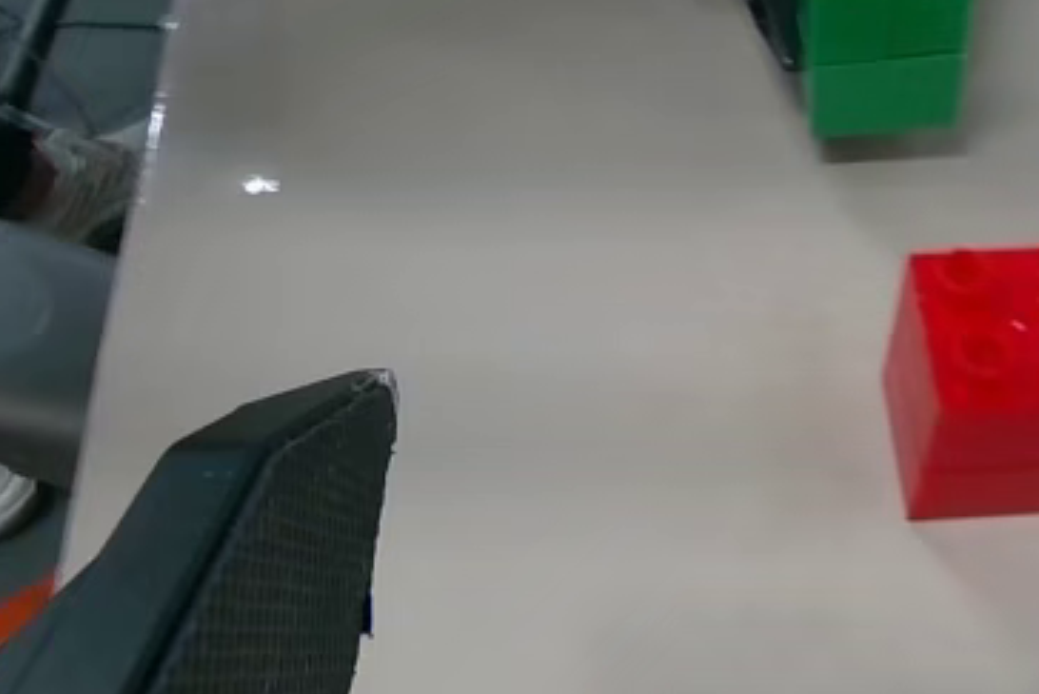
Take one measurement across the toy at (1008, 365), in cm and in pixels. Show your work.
Physical size ≈ 4.4 cm
Edge pixels: (1001, 252), (1018, 512)
Apparent size = √((1018 − 1001)² + (512 − 252)²) = 261 px
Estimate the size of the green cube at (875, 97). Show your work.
Physical size ≈ 3.1 cm
Edge pixels: (807, 104), (961, 89)
Apparent size = √((961 − 807)² + (104 − 89)²) = 155 px
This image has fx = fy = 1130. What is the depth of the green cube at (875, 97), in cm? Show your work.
Distance = focal length × physical size ÷ apparent size = 1130 × 3.1 ÷ 155 = 22.6 cm
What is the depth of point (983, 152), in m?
0.244
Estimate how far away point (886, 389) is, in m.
0.207
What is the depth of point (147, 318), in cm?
22.8
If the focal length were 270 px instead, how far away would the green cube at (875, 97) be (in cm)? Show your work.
Distance = focal length × physical size ÷ apparent size = 270 × 3.1 ÷ 155 = 5.4 cm
